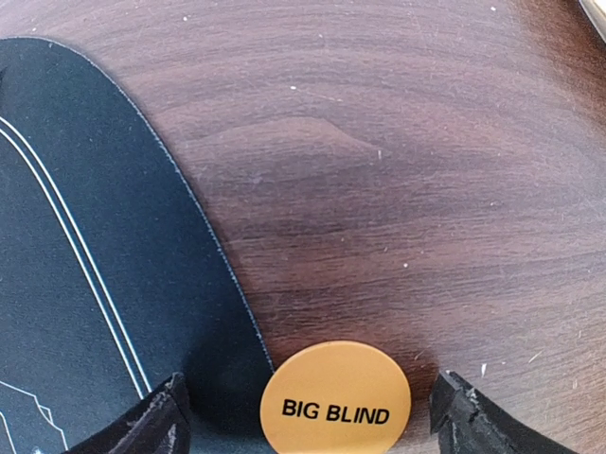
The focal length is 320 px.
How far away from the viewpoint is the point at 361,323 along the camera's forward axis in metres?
0.097

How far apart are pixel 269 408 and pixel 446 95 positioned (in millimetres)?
124

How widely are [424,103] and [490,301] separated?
0.073 meters

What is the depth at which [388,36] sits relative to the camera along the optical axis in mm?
107

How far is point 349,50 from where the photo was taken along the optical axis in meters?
0.106

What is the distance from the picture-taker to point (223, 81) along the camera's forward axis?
0.106 metres

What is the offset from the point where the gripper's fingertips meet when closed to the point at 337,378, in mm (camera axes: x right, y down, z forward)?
(7, -7, -1)

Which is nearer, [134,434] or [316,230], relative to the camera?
[134,434]

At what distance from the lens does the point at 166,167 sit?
0.331ft

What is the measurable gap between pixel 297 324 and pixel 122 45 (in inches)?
5.30

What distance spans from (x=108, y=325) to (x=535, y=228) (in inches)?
6.29

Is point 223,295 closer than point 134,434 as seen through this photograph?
No

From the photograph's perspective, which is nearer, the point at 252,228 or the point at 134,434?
the point at 134,434

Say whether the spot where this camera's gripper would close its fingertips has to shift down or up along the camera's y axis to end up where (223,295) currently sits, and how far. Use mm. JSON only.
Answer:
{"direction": "up", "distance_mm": 32}

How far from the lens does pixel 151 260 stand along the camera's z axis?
0.098 meters

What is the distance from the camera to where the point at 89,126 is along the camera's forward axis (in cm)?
10.3

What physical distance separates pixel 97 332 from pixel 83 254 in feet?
0.095

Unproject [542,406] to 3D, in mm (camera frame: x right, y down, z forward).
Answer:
(95, 74, 92)

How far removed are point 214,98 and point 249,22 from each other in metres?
0.037

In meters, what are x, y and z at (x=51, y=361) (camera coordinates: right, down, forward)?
(-0.106, 0.057, 0.095)

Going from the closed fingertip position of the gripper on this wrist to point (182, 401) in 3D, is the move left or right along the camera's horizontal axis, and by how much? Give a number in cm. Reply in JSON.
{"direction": "left", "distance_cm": 4.2}

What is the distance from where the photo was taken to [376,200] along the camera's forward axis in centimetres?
10.1

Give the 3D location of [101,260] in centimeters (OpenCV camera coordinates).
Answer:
(-7.4, 1.3, 9.8)

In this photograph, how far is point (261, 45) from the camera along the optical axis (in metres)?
0.107

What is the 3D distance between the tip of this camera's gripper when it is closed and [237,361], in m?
0.027
